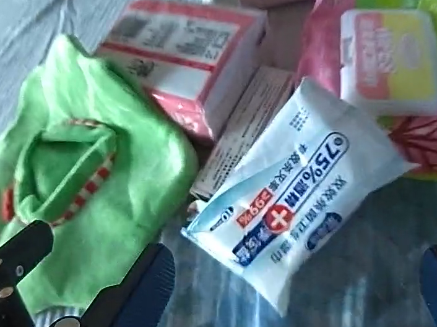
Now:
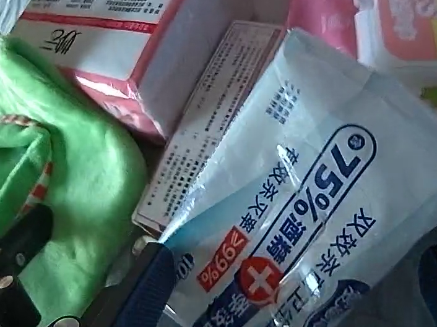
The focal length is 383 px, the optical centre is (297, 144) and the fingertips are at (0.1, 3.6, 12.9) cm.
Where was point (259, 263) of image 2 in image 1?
[279, 208]
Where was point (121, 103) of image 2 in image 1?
[188, 115]
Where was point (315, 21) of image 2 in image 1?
[315, 71]
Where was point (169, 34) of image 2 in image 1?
[223, 73]
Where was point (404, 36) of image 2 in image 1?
[369, 84]
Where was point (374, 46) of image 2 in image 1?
[350, 89]
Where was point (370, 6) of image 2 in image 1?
[350, 64]
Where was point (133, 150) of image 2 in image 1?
[189, 147]
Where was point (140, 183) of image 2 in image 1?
[194, 169]
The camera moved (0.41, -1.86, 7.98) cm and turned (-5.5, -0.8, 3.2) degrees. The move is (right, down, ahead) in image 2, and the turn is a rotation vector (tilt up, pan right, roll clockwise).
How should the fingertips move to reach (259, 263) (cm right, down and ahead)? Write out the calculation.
Match in image 1: (279, 208)
Lens distortion: small
Without the rotation = (279, 208) rotated by (5.5, 0.8, -3.2) degrees = (287, 171)
Shift in y = 171 - 263 = -92 px
Pixels from centre = 171 - 144 = 27 px
Depth = (focal length * move down - pixels from centre * move ahead) / shift = (383 * (-1.86) - 27 * 7.98) / (-92) = (-712.38 - 215.46) / (-92) = -927.84 / (-92) = 10.1 cm
Right of the camera ≈ -1.0 cm
Down from the camera ≈ 3.3 cm
Offset = (right, down, depth) - fingertips = (-1.0, 3.3, 10.1) - (0.1, 3.6, 12.9) = (-1.1, -0.3, -2.8) cm
Between the fingers? maybe
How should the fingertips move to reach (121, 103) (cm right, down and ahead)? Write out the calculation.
Match in image 1: (188, 115)
Lens distortion: too large to triangulate
Estimated depth ≈ 13.6 cm
Right of the camera ≈ -6.8 cm
Down from the camera ≈ -1.6 cm
Offset = (right, down, depth) - fingertips = (-6.8, -1.6, 13.6) - (0.1, 3.6, 12.9) = (-6.9, -5.2, 0.7) cm
Between the fingers? no
